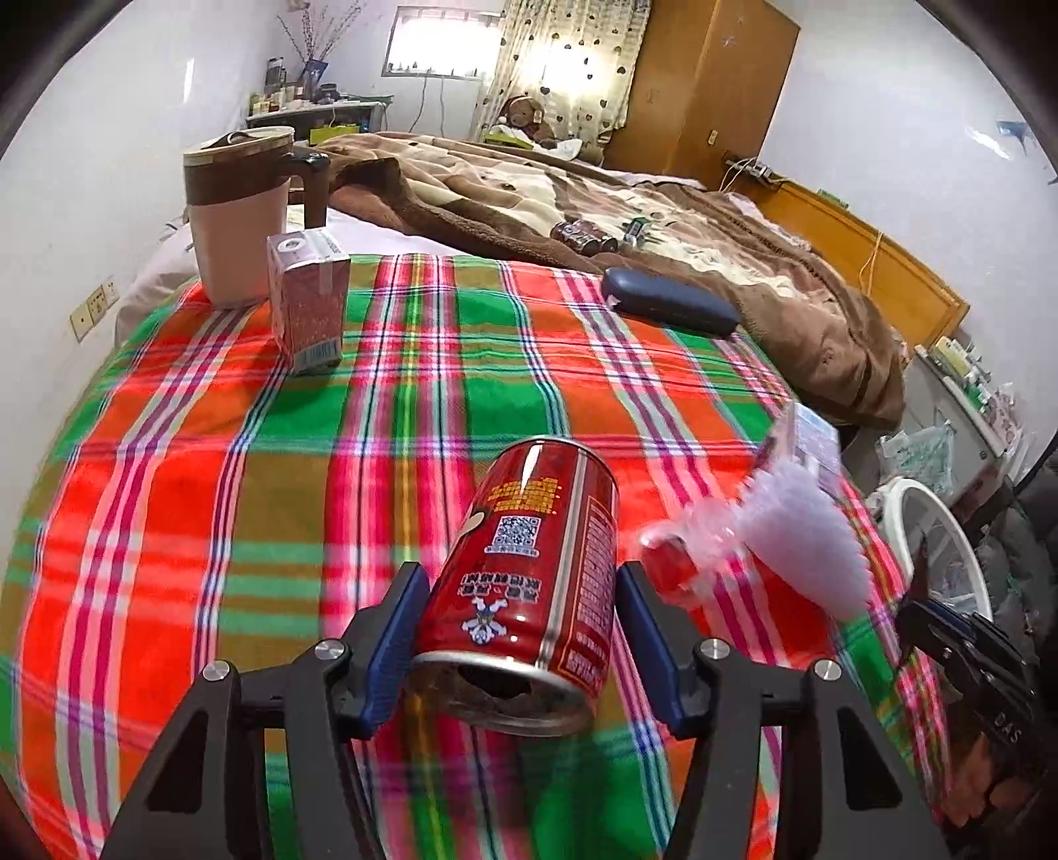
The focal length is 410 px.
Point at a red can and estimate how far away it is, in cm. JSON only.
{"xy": [529, 563], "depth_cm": 9.8}
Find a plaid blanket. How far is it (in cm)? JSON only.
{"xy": [265, 463], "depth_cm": 15.9}
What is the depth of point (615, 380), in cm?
25.7
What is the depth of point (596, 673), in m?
0.09
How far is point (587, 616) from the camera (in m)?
0.09
